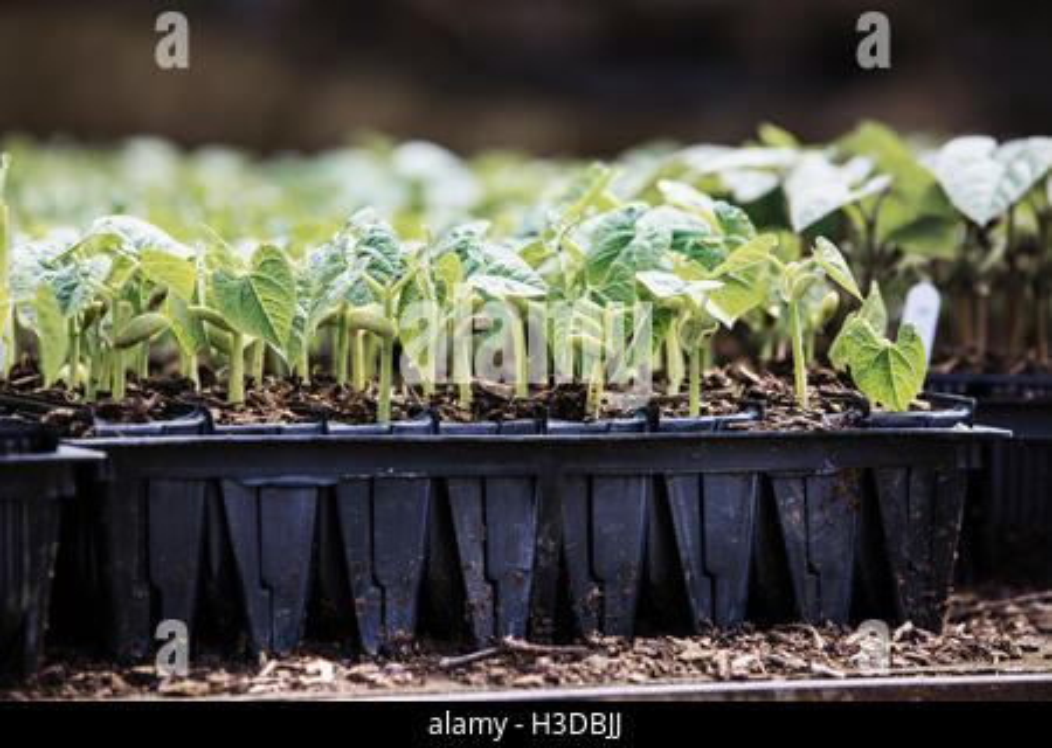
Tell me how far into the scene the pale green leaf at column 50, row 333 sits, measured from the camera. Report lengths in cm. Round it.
approximately 74 centimetres

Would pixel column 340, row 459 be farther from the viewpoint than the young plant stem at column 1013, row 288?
nope

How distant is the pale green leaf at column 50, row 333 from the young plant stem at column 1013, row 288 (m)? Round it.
approximately 0.51 metres

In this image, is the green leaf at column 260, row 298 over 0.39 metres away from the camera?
yep

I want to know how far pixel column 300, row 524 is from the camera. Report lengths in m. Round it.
approximately 0.74 metres

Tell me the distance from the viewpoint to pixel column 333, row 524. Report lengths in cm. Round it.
approximately 74 centimetres

